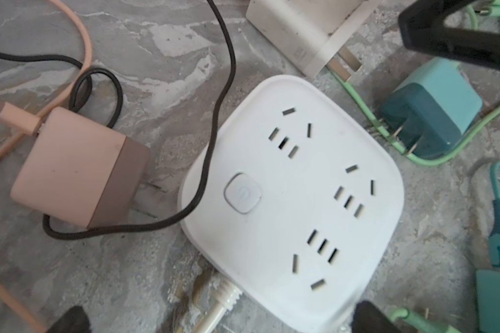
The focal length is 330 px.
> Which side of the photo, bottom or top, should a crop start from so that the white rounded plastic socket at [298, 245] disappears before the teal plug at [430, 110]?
Bottom.
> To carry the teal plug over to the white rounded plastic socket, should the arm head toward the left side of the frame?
Yes.
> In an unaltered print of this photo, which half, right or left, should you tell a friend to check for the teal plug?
Right.
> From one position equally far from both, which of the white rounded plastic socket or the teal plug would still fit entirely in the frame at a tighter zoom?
The teal plug.
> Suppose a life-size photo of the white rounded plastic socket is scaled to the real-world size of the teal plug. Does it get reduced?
Yes.
